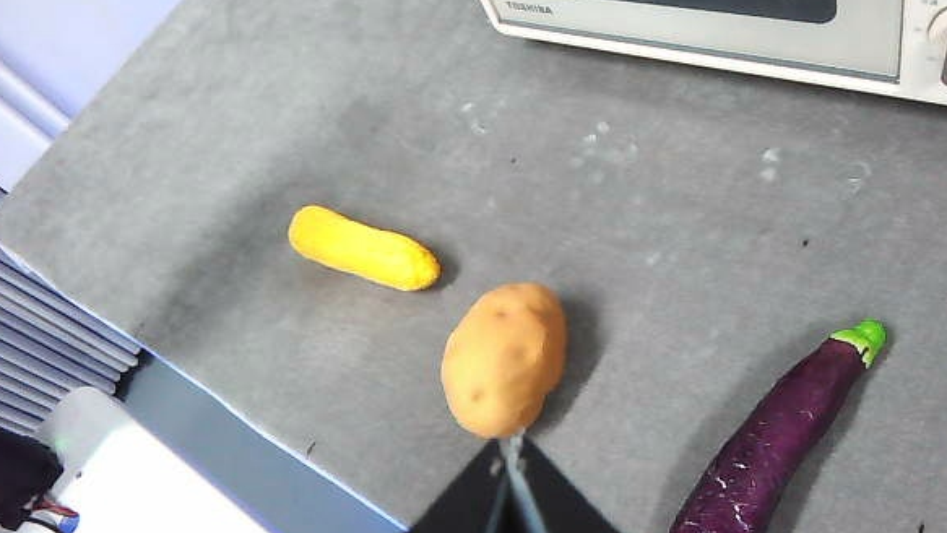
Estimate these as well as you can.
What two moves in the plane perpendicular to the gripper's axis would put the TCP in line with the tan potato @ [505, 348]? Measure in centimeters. Left: 0.2cm, then down: 8.7cm.
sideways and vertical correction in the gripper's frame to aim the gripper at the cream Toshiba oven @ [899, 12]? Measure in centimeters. Right: 19.3cm, then up: 8.0cm.
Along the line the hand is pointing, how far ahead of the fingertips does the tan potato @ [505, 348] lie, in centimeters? 24.4cm.
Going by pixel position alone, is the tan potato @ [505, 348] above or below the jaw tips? Above.
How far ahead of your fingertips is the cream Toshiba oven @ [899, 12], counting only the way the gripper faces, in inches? 11.0in.
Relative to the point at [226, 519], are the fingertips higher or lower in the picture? Higher.
